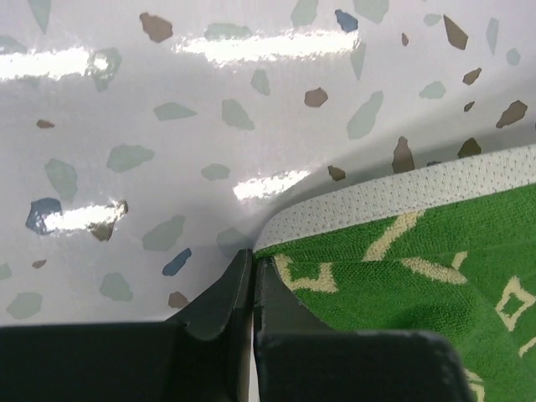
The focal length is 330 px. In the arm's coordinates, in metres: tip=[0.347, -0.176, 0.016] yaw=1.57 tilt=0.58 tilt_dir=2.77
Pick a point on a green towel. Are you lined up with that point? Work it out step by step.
Green towel: pixel (447, 267)
Where the gripper would land: (253, 252)
Gap right in the image ≈ 0.098 m
Gap up in the image ≈ -0.013 m
Image right, in the arm's axes = (cos(yaw), sin(yaw)) = (cos(1.57), sin(1.57)) = (0.001, 1.000)
Image up, in the arm's axes = (-sin(yaw), cos(yaw)) = (-1.000, 0.001)
Move = gap right × image right + gap up × image up = 0.098 × (0.001, 1.000) + (-0.013) × (-1.000, 0.001) = (0.013, 0.098) m
Goal = tip + move = (0.347, -0.176) + (0.013, 0.098) = (0.360, -0.078) m
Length of the move = √(0.013² + 0.098²) = 0.099 m
Lined up (within 0.02 m)? 0.099 ≥ 0.02, so no
